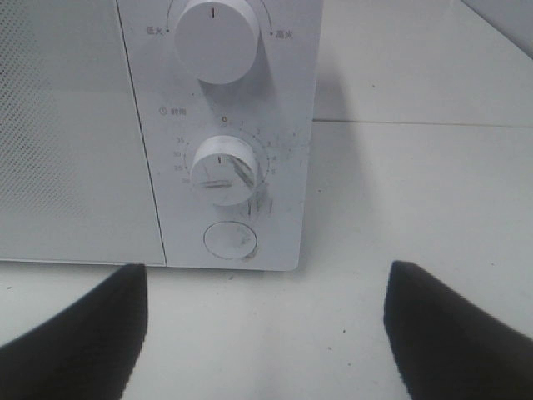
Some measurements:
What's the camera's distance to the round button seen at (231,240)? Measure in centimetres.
About 27.7 cm.
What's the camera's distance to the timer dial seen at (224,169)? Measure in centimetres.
About 22.2 cm.
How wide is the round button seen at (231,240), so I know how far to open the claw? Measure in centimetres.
About 3.5 cm.
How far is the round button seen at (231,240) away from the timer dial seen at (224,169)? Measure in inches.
About 2.8 in.
